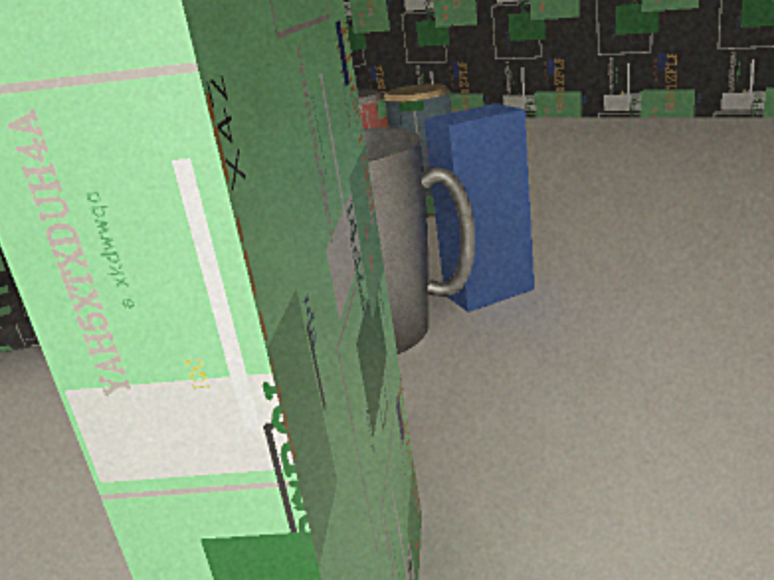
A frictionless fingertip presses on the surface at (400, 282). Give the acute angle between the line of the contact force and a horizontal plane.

5°.

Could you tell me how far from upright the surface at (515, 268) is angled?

0°.

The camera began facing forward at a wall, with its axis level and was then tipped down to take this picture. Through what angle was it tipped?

25°.

